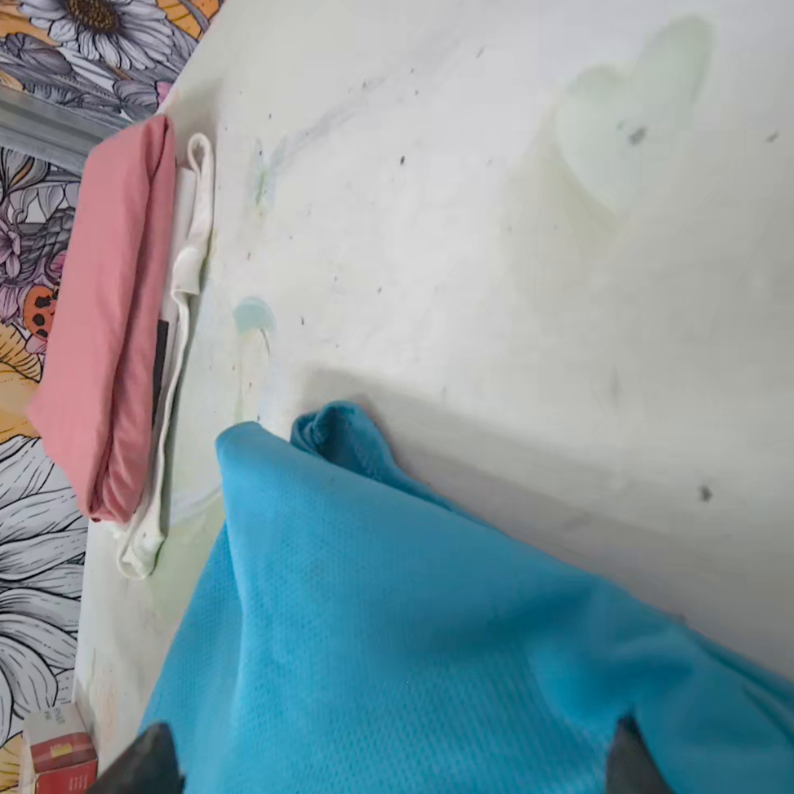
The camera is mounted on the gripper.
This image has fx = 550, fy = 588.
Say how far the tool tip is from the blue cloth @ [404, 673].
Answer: Around 3.0 centimeters, I'd say.
